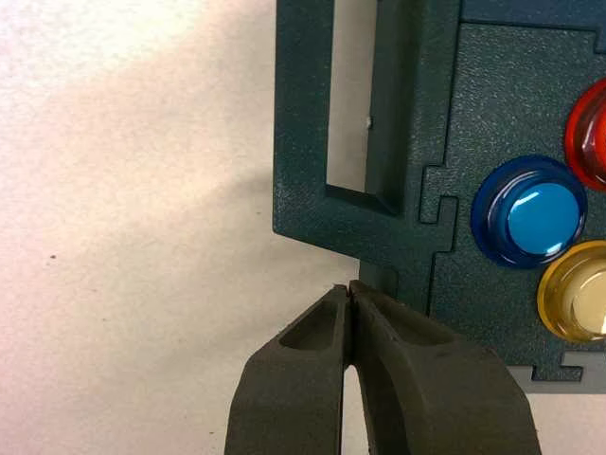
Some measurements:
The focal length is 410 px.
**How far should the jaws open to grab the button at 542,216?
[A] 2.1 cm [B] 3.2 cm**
[B]

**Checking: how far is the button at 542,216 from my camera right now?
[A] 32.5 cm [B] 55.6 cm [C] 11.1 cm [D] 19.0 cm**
[C]

